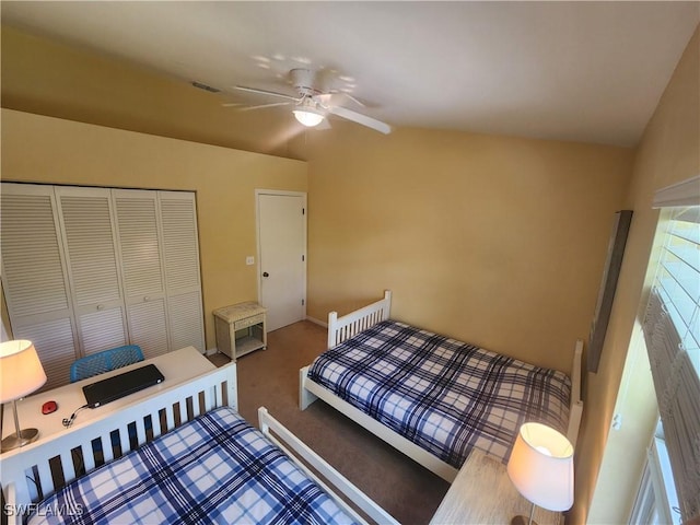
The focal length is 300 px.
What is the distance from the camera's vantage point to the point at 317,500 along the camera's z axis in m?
1.40

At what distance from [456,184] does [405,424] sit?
7.36ft

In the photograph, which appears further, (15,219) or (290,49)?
(15,219)

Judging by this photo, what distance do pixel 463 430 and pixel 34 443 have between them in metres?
2.26

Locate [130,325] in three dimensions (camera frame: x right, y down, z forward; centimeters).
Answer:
(-213, 61, 291)

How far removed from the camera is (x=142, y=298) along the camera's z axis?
295 centimetres

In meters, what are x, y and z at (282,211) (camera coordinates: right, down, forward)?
(-0.91, -0.69, 4.05)

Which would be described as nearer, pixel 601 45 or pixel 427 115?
pixel 601 45

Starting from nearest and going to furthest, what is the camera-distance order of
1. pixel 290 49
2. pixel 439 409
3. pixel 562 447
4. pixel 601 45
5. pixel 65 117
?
pixel 601 45 < pixel 562 447 < pixel 290 49 < pixel 439 409 < pixel 65 117

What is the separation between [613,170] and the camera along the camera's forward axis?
7.54ft

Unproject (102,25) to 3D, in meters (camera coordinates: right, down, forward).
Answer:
(-1.49, -1.42, 1.80)

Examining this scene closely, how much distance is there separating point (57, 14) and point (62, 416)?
235 cm

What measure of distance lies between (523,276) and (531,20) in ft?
7.68

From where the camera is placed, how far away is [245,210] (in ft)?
11.8

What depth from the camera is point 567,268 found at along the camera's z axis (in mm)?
2570

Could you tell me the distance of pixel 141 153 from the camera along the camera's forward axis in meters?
2.70

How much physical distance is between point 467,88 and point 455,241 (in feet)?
5.80

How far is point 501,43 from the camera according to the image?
104 cm

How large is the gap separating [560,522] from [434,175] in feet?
9.02

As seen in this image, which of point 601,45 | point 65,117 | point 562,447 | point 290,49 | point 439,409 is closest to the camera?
point 601,45

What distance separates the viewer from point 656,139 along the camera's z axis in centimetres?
133

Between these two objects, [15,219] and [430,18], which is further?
[15,219]

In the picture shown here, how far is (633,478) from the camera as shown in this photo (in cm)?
107
